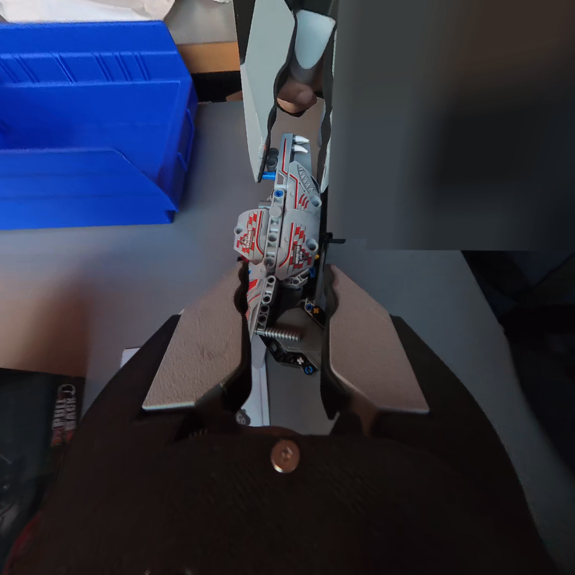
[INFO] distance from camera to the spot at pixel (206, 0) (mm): 364
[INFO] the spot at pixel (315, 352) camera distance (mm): 159
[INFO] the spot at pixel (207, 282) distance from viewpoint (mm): 247
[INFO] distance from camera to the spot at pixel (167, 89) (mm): 317
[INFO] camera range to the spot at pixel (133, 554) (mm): 38
